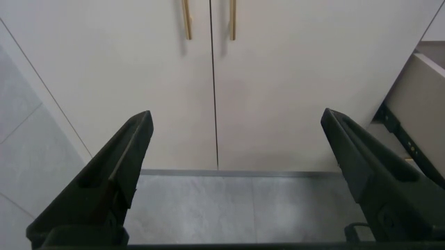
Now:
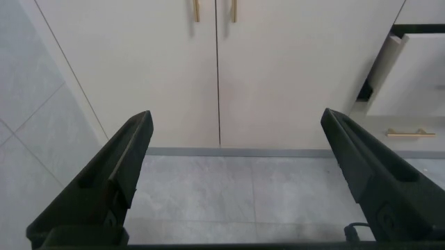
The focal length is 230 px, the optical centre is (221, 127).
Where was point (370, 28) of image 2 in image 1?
[392, 45]
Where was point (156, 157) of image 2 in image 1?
[149, 177]
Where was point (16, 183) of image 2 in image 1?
out of view
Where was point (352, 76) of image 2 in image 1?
[368, 98]
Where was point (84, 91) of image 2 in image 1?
[64, 113]
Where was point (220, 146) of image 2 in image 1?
[217, 168]
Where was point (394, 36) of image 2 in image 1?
[419, 54]
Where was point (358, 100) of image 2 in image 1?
[373, 122]
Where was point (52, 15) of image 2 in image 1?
[19, 31]
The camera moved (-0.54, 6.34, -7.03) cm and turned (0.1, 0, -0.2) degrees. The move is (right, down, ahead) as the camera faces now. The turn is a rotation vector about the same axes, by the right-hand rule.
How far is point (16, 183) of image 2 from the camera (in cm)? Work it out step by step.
Match in image 1: out of view, so can't triangulate
Depth by eye ≈ 47.2 cm
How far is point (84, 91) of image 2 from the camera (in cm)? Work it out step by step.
Match in image 1: (64, 113)
Lens distortion: small
Without the rotation = (64, 113) rotated by (-0.1, 0, 0.2) degrees = (64, 113)
Disparity in y = 113 - 91 = 22 px
Pixels from centre = 113 - 127 = -14 px
Depth = (focal length · move down - pixels from centre · move ahead) / disparity = (230 · 6.34 - (-14) · (-7.03)) / 22 = (1458.2 - 98.42) / 22 = 1359.78 / 22 = 61.8 cm
